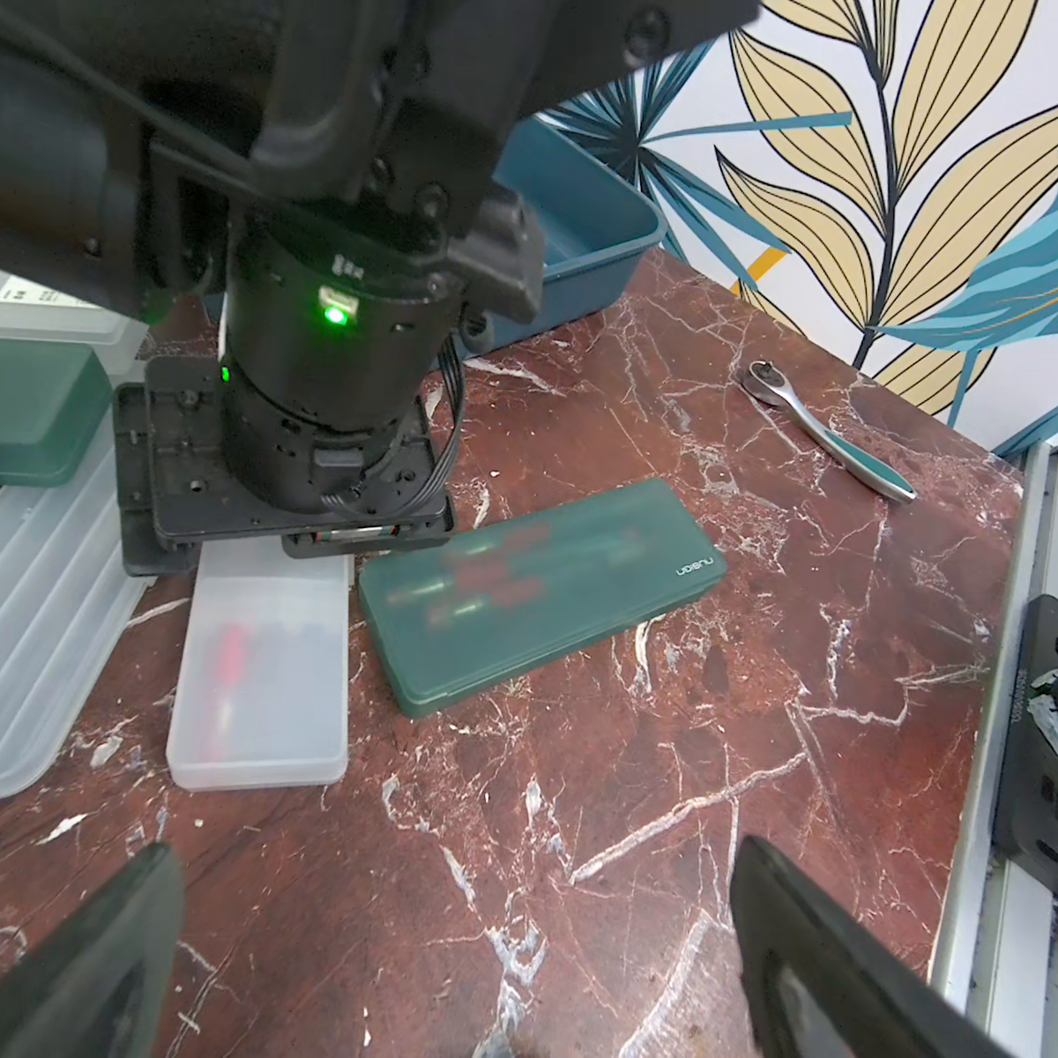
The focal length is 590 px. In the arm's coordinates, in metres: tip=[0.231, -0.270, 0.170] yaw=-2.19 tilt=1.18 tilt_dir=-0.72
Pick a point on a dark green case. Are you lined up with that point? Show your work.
Dark green case: pixel (534, 585)
Spot straight below the gripper: (357, 969)
Gap right in the image: about 0.073 m
Gap up in the image: about 0.149 m
Image right, in the arm's axes = (cos(yaw), sin(yaw)) = (cos(-2.19), sin(-2.19)) = (-0.580, -0.814)
Image up, in the arm's axes = (-sin(yaw), cos(yaw)) = (0.814, -0.580)
Move = gap right * image right + gap up * image up = 0.073 * (-0.580, -0.814) + 0.149 * (0.814, -0.580) = (0.079, -0.146) m
Target = tip + move = (0.231, -0.270) + (0.079, -0.146) = (0.310, -0.416) m
Length of the move = sqrt(0.079^2 + (-0.146)^2) = 0.166 m
Lined up (within 0.02 m)? 0.166 >= 0.02, so no
